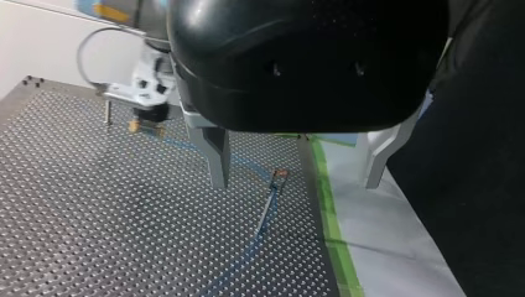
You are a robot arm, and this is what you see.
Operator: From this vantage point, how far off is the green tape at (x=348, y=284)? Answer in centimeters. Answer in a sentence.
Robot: I'd say 74.9 cm.
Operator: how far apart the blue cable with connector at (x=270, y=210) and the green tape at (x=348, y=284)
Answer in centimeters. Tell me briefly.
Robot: About 23.0 cm, straight-line.
